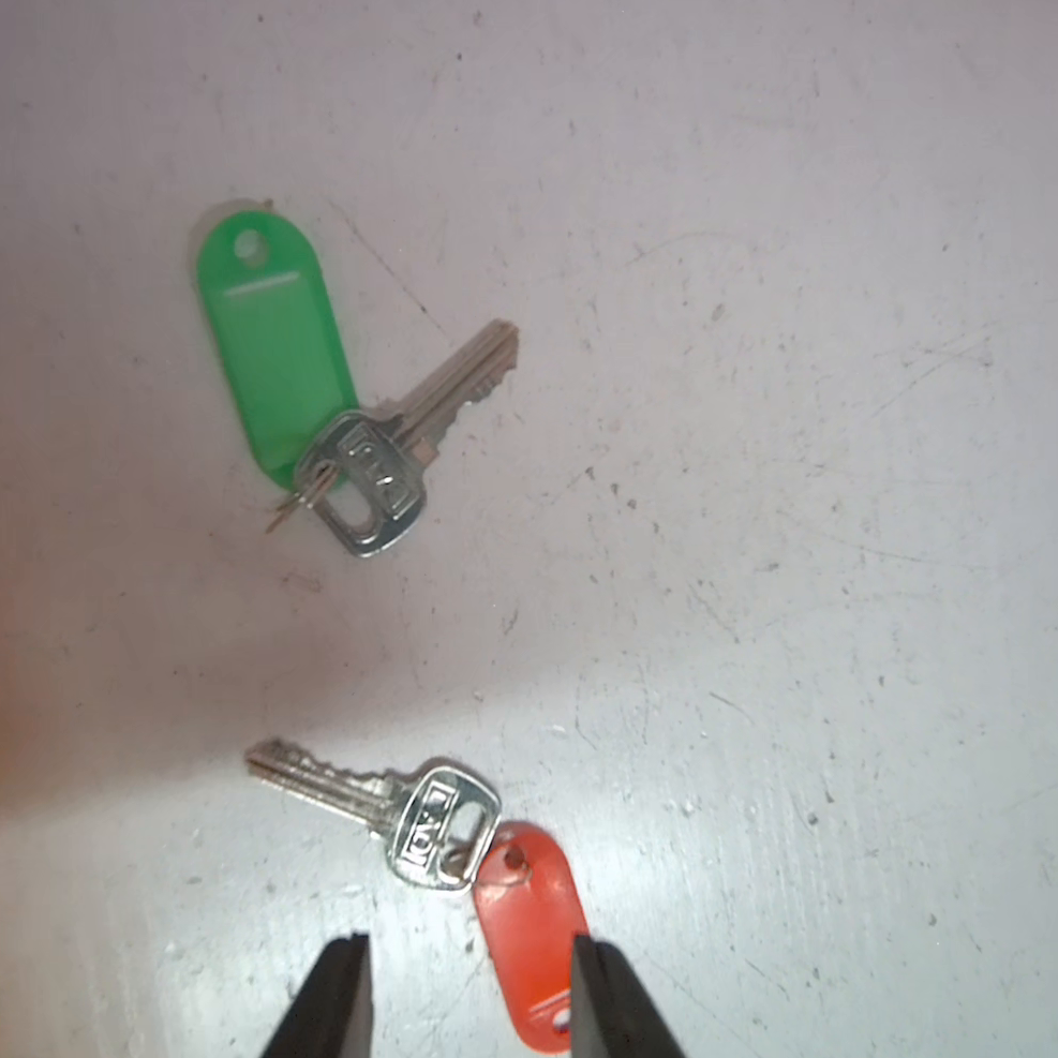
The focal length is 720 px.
Operator: In the wrist camera image, does the green tag at <258, 263> need to be moved right or left to be at the red tag at <530, 911>?
Robot: Right.
Operator: Which way, up or down in the image, would the red tag at <530, 911> have to slide to end up at the green tag at <258, 263>?
Robot: Up.
Operator: In this gripper camera view, is the green tag at <258, 263> too wide to fit between fingers that open to 3.3 centimeters?
Robot: No.
